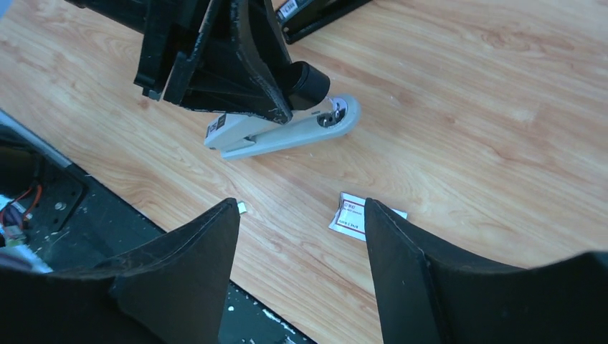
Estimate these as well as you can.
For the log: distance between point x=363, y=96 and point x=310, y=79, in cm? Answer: 14.3 cm
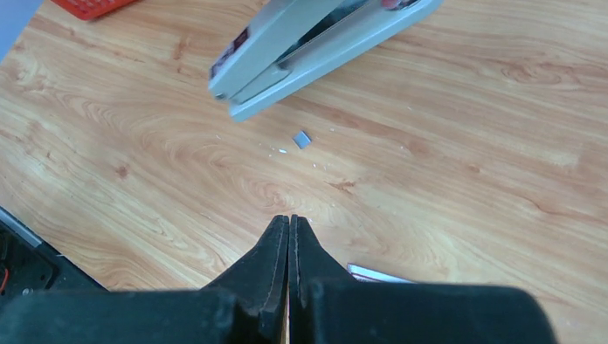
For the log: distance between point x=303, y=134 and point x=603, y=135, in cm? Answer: 24.9 cm
